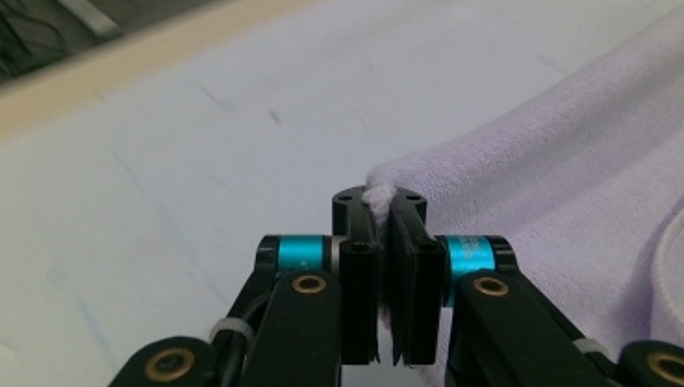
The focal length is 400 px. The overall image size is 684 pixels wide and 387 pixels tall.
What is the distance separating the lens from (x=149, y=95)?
0.272m

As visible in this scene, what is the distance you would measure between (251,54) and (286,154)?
102 mm

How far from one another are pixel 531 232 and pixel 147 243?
0.197 m

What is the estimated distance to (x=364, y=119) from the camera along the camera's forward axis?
0.263m

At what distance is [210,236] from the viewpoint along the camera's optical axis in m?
0.211

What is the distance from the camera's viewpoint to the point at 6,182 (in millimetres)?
229

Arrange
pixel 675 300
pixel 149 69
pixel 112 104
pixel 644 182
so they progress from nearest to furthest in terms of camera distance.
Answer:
pixel 675 300 → pixel 644 182 → pixel 112 104 → pixel 149 69

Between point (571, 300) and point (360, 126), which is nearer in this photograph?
point (571, 300)

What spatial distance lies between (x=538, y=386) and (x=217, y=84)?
27.4cm

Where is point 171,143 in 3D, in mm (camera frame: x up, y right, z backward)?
(31, -106, -247)

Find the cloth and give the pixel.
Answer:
[536, 156]

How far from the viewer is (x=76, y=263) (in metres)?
0.200

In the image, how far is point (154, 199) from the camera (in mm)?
224

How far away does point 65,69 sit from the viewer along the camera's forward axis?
289mm

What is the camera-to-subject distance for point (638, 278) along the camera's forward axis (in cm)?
19.5

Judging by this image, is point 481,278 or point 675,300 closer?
point 481,278

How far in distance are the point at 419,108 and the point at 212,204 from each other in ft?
0.482

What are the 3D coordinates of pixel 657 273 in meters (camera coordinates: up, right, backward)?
(-0.039, 0.152, -0.194)
